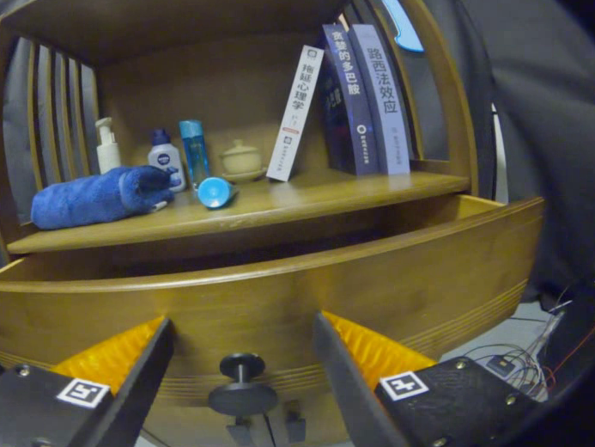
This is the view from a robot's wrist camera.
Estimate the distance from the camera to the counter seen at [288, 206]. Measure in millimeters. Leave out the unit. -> 246
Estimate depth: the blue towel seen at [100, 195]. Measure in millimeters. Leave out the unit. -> 250
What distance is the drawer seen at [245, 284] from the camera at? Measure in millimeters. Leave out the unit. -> 143
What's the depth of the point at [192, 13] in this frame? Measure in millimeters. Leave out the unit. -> 331
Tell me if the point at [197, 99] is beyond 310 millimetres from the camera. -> Yes.
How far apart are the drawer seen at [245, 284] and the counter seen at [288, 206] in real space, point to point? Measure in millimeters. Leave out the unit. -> 117
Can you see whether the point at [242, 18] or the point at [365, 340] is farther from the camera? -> point at [242, 18]
